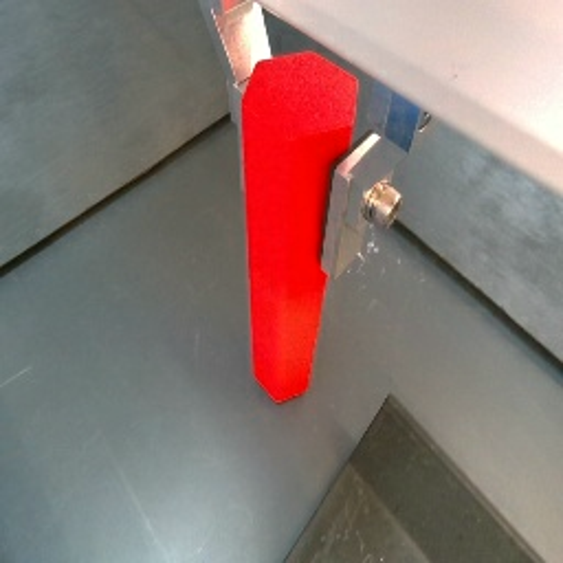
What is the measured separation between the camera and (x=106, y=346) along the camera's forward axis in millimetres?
240

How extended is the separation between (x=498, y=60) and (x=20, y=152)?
0.308 m

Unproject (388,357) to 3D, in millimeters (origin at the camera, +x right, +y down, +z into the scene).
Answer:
(81, 39, 246)

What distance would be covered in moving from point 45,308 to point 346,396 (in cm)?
22.2

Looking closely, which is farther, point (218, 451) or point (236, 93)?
point (218, 451)

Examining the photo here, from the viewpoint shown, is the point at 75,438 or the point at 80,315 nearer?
the point at 75,438

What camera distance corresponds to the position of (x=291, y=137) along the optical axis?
10.2cm

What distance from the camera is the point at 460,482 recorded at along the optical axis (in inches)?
6.92

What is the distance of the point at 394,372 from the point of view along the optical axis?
9.47 inches

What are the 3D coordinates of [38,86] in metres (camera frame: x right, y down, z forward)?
(-0.181, -0.113, 0.261)

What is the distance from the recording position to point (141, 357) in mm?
237

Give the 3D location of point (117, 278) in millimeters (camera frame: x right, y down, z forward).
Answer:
(-122, -3, 266)

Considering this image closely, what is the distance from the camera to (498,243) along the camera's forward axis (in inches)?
10.10

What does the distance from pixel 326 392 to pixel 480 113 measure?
18.6 cm

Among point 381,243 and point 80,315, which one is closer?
point 80,315

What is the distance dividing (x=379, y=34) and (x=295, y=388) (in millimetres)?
168

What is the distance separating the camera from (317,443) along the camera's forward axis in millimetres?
217

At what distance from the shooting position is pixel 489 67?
62 mm

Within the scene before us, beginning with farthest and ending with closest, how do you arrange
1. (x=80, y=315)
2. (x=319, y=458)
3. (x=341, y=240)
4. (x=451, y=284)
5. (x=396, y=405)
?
(x=451, y=284)
(x=80, y=315)
(x=319, y=458)
(x=396, y=405)
(x=341, y=240)

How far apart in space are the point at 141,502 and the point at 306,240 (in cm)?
15.5

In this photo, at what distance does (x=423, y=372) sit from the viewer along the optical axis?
0.793 ft

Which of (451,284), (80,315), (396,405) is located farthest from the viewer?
(451,284)

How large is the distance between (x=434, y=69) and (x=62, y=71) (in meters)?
0.299
